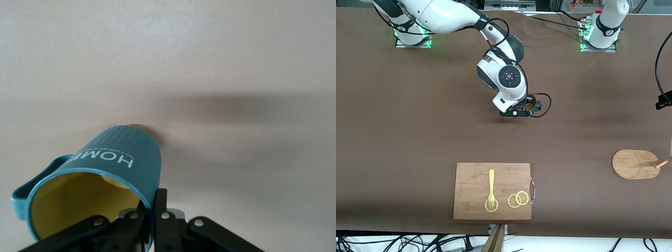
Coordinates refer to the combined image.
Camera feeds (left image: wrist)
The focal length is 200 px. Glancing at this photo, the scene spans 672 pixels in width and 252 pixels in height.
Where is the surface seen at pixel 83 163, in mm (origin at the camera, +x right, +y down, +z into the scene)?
(-51, 22, 121)

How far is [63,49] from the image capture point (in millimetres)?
213

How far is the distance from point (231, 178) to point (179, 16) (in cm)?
18.2

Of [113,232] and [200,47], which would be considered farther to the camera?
[200,47]

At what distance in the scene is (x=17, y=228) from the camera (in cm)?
30.4

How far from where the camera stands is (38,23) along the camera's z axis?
0.21m

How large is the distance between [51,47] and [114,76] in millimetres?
73

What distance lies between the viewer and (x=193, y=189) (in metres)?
0.25

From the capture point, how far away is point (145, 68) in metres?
0.21

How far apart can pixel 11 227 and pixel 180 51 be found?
1.157 ft

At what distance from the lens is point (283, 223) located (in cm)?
24.8

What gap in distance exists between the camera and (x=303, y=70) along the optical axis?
192 millimetres

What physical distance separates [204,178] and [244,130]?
7.3 centimetres

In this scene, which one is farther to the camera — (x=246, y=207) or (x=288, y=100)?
(x=246, y=207)

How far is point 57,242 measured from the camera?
3.69 inches

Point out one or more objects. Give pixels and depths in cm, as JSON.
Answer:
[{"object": "cup", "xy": [100, 189], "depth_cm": 19.8}]

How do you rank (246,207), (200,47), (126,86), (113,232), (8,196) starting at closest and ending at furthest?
(113,232) → (200,47) → (126,86) → (246,207) → (8,196)

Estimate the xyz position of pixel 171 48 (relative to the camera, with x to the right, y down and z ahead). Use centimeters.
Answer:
(0.3, -7.7, 20.0)
